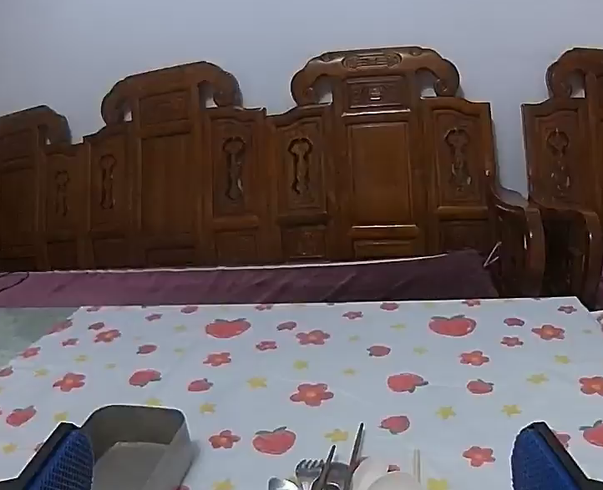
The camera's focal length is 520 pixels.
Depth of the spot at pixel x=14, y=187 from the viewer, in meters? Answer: The spot at pixel x=14, y=187 sits about 1.849m away.
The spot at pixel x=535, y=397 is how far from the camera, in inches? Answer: Somewhere near 22.8in.
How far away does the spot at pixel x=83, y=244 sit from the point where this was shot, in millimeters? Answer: I'd estimate 1779mm.
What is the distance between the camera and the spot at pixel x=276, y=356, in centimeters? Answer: 77.0cm, roughly.
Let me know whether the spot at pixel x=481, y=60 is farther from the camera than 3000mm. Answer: no
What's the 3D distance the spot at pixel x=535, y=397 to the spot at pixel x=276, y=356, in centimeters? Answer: I'd say 38.6cm.
